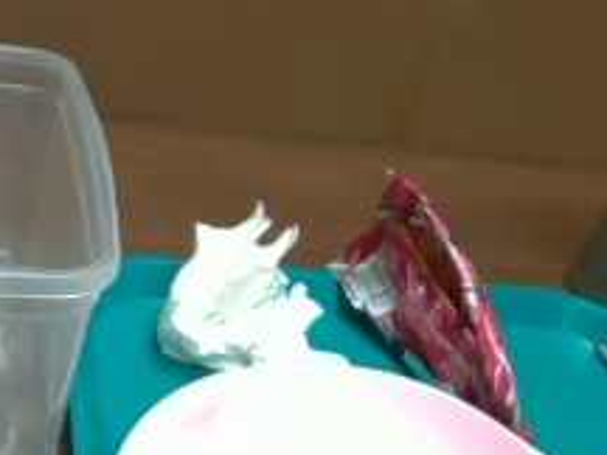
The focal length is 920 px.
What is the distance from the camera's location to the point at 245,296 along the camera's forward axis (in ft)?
1.32

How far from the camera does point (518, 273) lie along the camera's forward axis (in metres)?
0.57

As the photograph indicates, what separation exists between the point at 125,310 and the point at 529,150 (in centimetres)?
39.9

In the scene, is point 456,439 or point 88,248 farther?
point 456,439

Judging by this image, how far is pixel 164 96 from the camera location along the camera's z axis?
618 millimetres

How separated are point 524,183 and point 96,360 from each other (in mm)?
399

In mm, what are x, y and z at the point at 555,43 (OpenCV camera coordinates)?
(164, -122, 681)

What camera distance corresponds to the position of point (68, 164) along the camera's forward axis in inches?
12.81

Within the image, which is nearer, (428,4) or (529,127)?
(428,4)

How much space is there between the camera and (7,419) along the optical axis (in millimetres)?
261

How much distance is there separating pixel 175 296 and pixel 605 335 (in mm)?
238

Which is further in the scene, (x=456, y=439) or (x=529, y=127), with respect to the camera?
(x=529, y=127)

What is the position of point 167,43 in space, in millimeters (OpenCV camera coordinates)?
(-91, -119, 601)

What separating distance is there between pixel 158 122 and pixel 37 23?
10.5cm

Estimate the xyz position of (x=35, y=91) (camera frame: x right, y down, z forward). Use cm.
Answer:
(-11.4, -5.8, 38.0)

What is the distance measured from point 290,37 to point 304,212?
128 millimetres

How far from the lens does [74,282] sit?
0.24 metres

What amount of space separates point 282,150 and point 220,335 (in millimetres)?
273

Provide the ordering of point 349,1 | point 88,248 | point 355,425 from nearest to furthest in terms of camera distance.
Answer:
point 88,248
point 355,425
point 349,1

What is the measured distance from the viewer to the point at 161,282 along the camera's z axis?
43.2 centimetres

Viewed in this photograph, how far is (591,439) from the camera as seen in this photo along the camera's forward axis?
1.410 ft

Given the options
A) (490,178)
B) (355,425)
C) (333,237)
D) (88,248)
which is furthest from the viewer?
(490,178)

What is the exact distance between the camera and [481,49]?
0.67 meters
